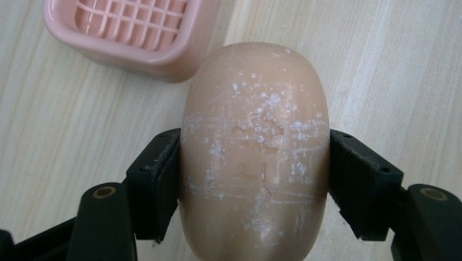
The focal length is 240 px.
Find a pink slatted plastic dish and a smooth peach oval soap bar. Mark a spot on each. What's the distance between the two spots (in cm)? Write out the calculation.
Pink slatted plastic dish: pixel (134, 33), depth ≈ 12.8 cm
Smooth peach oval soap bar: pixel (256, 147), depth ≈ 7.4 cm
Difference across the image ≈ 8.4 cm
Depth difference = 12.8 − 7.4 = 5.4 cm
Distance = √(difference across the image² + depth difference²) = √(8.4² + 5.4²) = 10.0 cm
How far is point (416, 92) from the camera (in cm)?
14.8
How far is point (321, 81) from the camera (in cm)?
15.1
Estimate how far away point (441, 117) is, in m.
0.147
